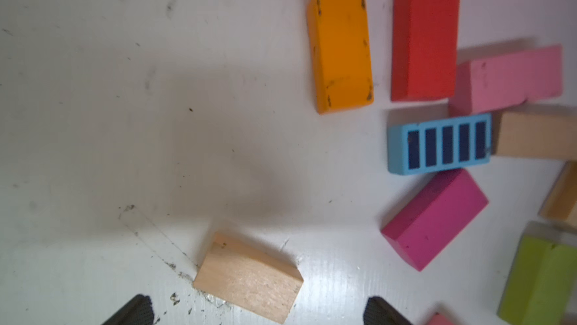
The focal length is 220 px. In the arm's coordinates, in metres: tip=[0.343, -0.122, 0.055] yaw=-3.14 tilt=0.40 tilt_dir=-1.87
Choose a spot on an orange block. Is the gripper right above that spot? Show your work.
Orange block: at (341, 49)
Spot straight below the gripper: (253, 271)
Error right in the picture ~ 0.049 m
Error up in the picture ~ 0.114 m
Picture right, in the arm's axes = (cos(yaw), sin(yaw)) = (cos(-3.14), sin(-3.14)) = (-1.000, -0.002)
Picture up, in the arm's axes = (-sin(yaw), cos(yaw)) = (0.002, -1.000)
Move = error right * picture right + error up * picture up = 0.049 * (-1.000, -0.002) + 0.114 * (0.002, -1.000) = (-0.049, -0.114) m
Target = tip + move = (0.343, -0.122) + (-0.049, -0.114) = (0.294, -0.236) m
Distance to move = sqrt((-0.049)**2 + (-0.114)**2) = 0.124 m
Lined up (within 0.02 m)? 0.124 >= 0.02, so no
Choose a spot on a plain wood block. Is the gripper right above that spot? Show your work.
Plain wood block: at (247, 279)
Spot straight below the gripper: (253, 271)
Error right in the picture ~ -0.003 m
Error up in the picture ~ -0.004 m
Picture right, in the arm's axes = (cos(yaw), sin(yaw)) = (cos(-3.14), sin(-3.14)) = (-1.000, -0.002)
Picture up, in the arm's axes = (-sin(yaw), cos(yaw)) = (0.002, -1.000)
Move = error right * picture right + error up * picture up = -0.003 * (-1.000, -0.002) + (-0.004) * (0.002, -1.000) = (0.003, 0.004) m
Target = tip + move = (0.343, -0.122) + (0.003, 0.004) = (0.346, -0.118) m
Distance to move = sqrt(0.003**2 + 0.004**2) = 0.005 m
Lined up (within 0.02 m)? 0.005 < 0.02, so yes
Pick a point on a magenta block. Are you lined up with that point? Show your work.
Magenta block: at (434, 220)
Spot straight below the gripper: (253, 271)
Error right in the picture ~ 0.111 m
Error up in the picture ~ 0.024 m
Picture right, in the arm's axes = (cos(yaw), sin(yaw)) = (cos(-3.14), sin(-3.14)) = (-1.000, -0.002)
Picture up, in the arm's axes = (-sin(yaw), cos(yaw)) = (0.002, -1.000)
Move = error right * picture right + error up * picture up = 0.111 * (-1.000, -0.002) + 0.024 * (0.002, -1.000) = (-0.111, -0.024) m
Target = tip + move = (0.343, -0.122) + (-0.111, -0.024) = (0.232, -0.146) m
Distance to move = sqrt((-0.111)**2 + (-0.024)**2) = 0.114 m
Lined up (within 0.02 m)? 0.114 >= 0.02, so no
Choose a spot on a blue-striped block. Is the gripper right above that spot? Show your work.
Blue-striped block: at (439, 144)
Spot straight below the gripper: (253, 271)
Error right in the picture ~ 0.111 m
Error up in the picture ~ 0.068 m
Picture right, in the arm's axes = (cos(yaw), sin(yaw)) = (cos(-3.14), sin(-3.14)) = (-1.000, -0.002)
Picture up, in the arm's axes = (-sin(yaw), cos(yaw)) = (0.002, -1.000)
Move = error right * picture right + error up * picture up = 0.111 * (-1.000, -0.002) + 0.068 * (0.002, -1.000) = (-0.111, -0.068) m
Target = tip + move = (0.343, -0.122) + (-0.111, -0.068) = (0.232, -0.190) m
Distance to move = sqrt((-0.111)**2 + (-0.068)**2) = 0.130 m
Lined up (within 0.02 m)? 0.130 >= 0.02, so no
